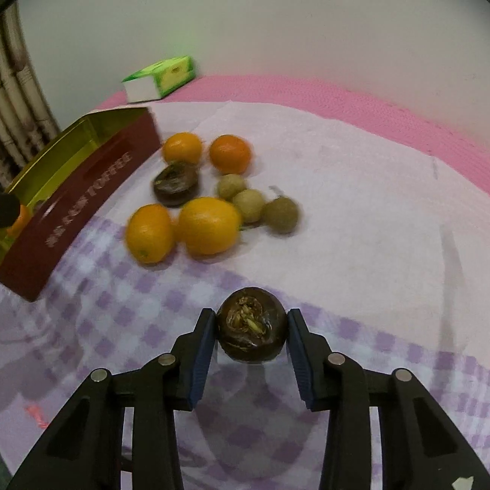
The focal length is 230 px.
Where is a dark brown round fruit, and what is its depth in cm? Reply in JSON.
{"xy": [252, 320], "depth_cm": 10.5}
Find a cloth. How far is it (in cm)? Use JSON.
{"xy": [409, 267], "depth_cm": 14.2}
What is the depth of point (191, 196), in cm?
17.8
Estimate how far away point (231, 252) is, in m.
0.156
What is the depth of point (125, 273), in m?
0.150
